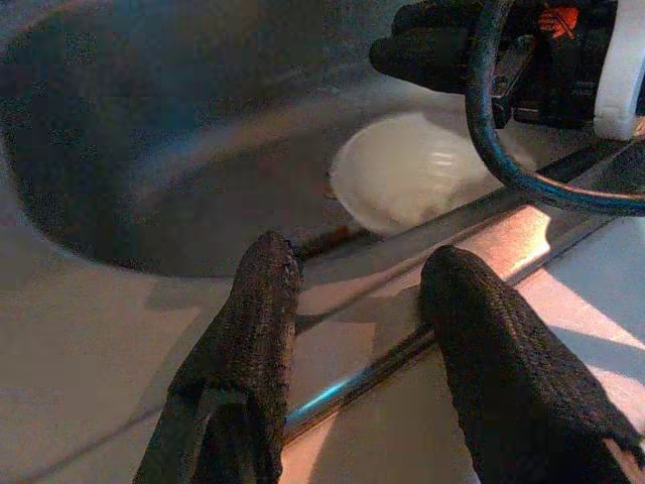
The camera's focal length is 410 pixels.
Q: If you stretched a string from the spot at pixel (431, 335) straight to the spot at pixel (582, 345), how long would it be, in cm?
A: roughly 4.2 centimeters
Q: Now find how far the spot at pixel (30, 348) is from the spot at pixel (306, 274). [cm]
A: roughly 7.0 centimeters
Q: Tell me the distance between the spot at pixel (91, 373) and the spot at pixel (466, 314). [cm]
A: roughly 8.5 centimeters
